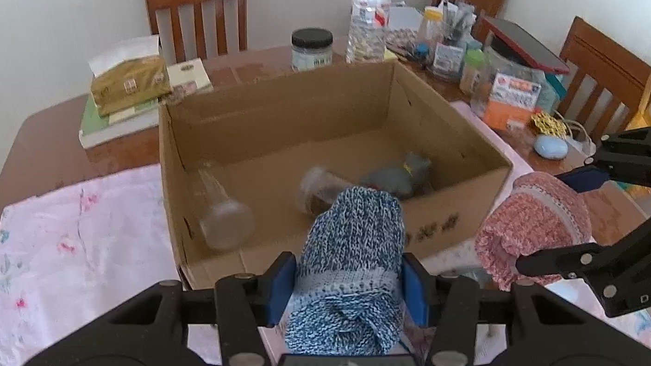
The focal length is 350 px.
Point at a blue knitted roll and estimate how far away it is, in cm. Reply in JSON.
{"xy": [345, 302], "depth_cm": 11.9}
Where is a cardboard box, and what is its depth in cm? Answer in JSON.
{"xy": [353, 120], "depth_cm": 45.7}
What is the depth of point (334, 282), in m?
0.123
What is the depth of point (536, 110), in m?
0.569
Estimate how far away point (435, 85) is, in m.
0.616
